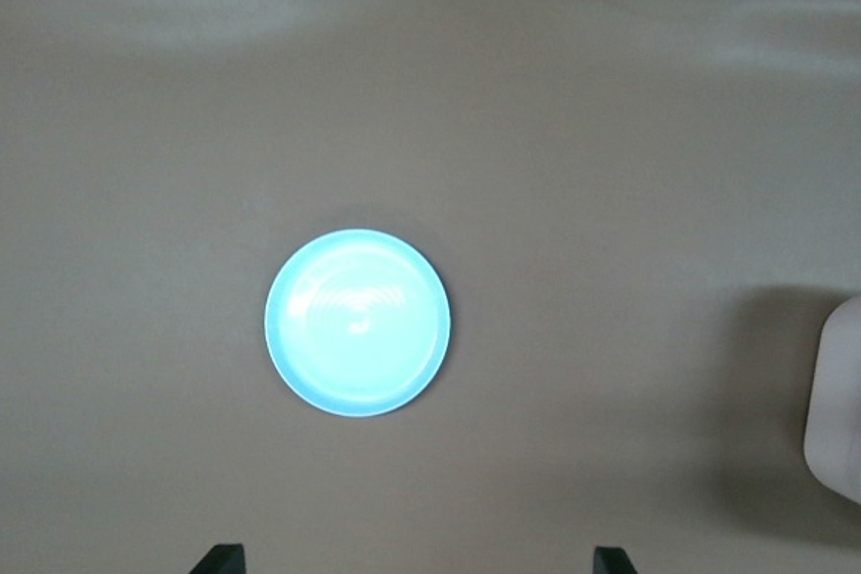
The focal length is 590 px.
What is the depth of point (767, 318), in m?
0.593
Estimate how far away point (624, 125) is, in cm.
59.0
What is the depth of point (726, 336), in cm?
59.5
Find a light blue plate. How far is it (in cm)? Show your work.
Pixel: (357, 312)
Opposite edges: (291, 256), (423, 388)
Size in pixels = √((423 - 291)² + (388 - 256)²) = 187 px
Actual size ≈ 18.6 cm
Depth = focal length · actual size / size in pixels = 590 · 18.6 / 187 = 58.7 cm
